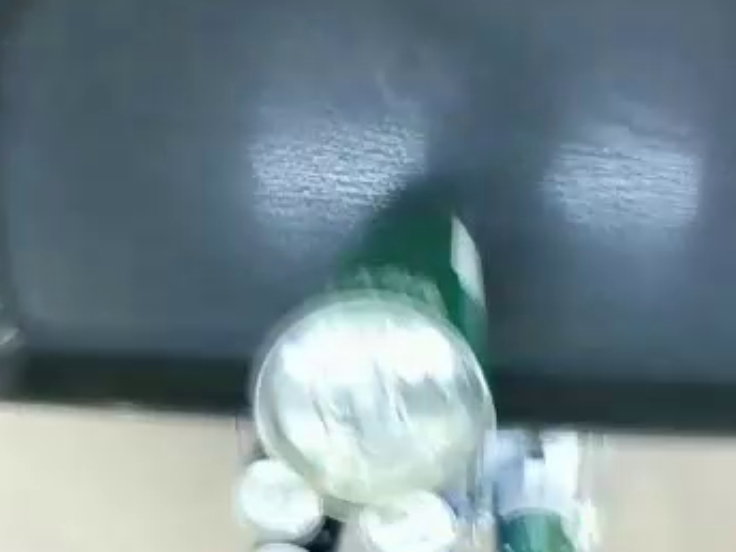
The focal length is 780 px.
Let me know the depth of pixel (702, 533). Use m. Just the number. 0.521
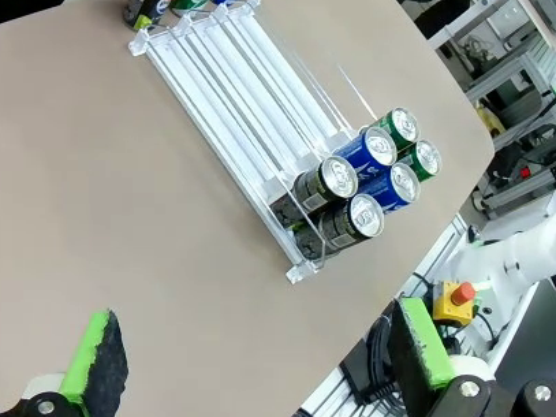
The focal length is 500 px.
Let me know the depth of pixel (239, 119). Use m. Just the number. 0.664
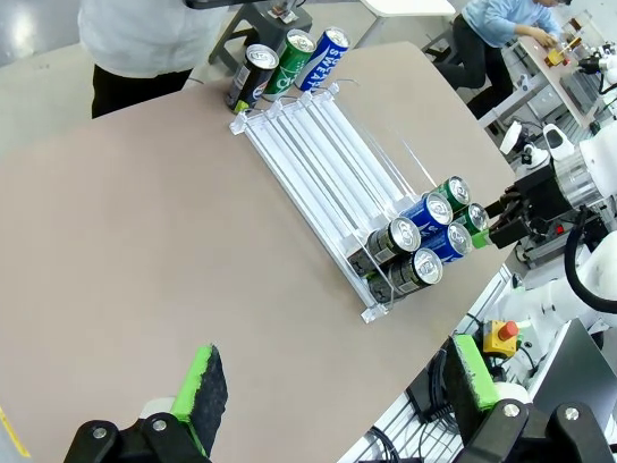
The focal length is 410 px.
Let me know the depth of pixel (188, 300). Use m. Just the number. 0.505
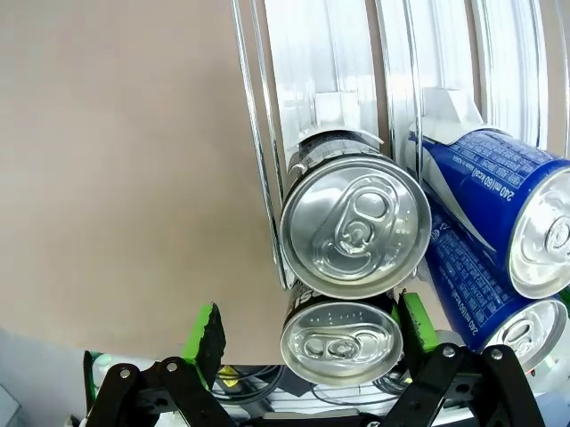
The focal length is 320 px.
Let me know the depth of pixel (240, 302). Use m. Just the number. 0.279
